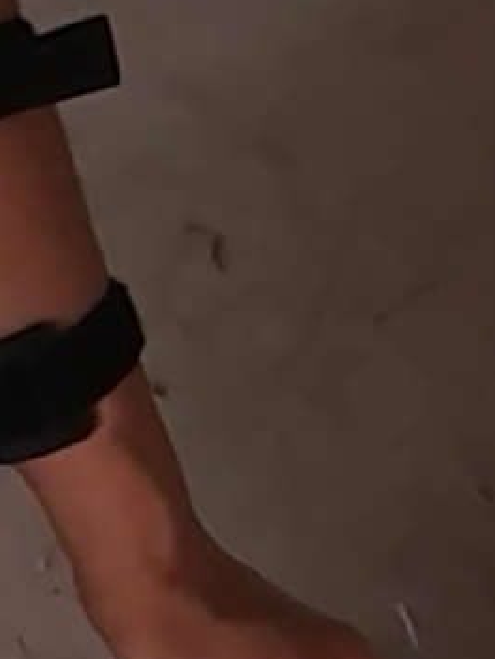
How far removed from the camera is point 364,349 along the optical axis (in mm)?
1048

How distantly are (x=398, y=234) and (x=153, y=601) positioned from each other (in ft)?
2.48

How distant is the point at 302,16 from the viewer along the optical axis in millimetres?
1153

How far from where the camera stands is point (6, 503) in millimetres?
955

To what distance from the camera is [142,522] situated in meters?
0.37

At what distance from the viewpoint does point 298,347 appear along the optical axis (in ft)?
3.43

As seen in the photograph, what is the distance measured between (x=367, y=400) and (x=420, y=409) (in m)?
0.04

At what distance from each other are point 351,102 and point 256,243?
0.517 feet

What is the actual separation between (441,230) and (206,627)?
0.77 meters

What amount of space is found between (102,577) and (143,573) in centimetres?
1.4

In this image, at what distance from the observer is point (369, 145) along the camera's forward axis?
112.1 centimetres

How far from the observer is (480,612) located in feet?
3.08

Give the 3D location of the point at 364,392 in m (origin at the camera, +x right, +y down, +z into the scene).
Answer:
(0.091, 0.050, 1.030)

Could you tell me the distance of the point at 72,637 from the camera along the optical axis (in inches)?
36.42

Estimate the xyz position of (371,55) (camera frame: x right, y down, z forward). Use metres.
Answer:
(0.106, -0.236, 1.147)

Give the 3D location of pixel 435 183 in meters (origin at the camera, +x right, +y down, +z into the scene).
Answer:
(0.157, -0.122, 1.116)

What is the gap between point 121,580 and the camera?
1.226 ft
